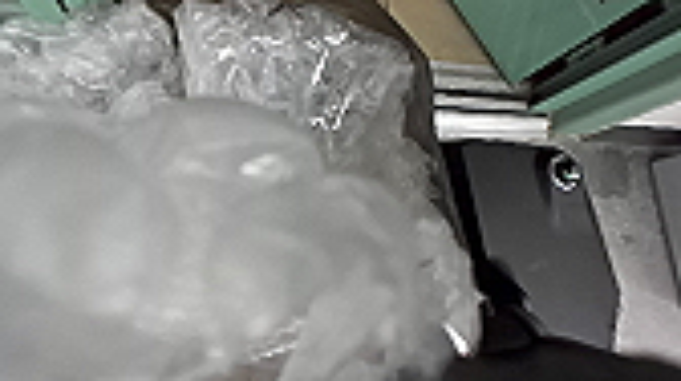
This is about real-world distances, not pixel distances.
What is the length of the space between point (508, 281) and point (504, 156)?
0.197 meters

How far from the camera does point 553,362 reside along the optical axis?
0.159 metres

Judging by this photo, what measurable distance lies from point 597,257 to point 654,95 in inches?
18.16

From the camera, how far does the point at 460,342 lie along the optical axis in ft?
0.548

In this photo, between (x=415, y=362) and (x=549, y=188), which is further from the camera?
(x=549, y=188)

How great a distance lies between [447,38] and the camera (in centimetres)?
99.5

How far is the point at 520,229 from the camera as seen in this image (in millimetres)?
552

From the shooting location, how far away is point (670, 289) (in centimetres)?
110.0

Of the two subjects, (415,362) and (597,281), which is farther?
(597,281)

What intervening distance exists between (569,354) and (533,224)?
1.456 ft

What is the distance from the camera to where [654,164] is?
117.9 centimetres

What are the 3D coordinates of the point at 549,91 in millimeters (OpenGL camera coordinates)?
(526, 251, -925)

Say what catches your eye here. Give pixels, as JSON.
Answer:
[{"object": "trash bag", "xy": [212, 220]}]

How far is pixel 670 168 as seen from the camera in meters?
1.129

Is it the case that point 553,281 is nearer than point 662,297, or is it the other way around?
point 553,281

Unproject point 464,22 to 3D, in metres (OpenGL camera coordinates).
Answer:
(0.337, 0.461, -1.002)

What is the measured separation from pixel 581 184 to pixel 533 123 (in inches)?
13.65

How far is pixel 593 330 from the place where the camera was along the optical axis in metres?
0.545
